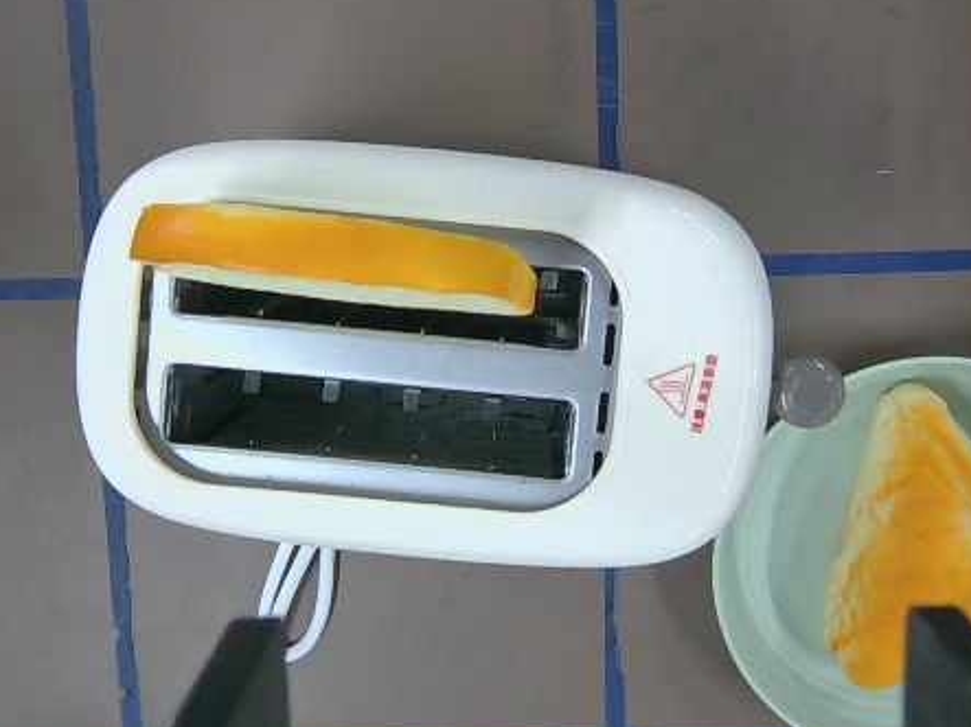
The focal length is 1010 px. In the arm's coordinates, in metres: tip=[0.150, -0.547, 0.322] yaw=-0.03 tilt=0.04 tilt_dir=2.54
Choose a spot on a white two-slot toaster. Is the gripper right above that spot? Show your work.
White two-slot toaster: at (584, 434)
Where the gripper would land: (569, 414)
Gap right in the picture ≈ 0.005 m
Gap up in the picture ≈ -0.006 m
Picture right, in the arm's axes = (cos(yaw), sin(yaw)) = (cos(-0.03), sin(-0.03)) = (1.000, -0.030)
Picture up, in the arm's axes = (-sin(yaw), cos(yaw)) = (0.030, 1.000)
Move = gap right · picture right + gap up · picture up = 0.005 · (1.000, -0.030) + (-0.006) · (0.030, 1.000) = (0.005, -0.006) m
Target = tip + move = (0.150, -0.547) + (0.005, -0.006) = (0.155, -0.553) m
Length of the move = √(0.005² + (-0.006)²) = 0.008 m
Lined up (within 0.02 m)? 0.008 < 0.02, so yes
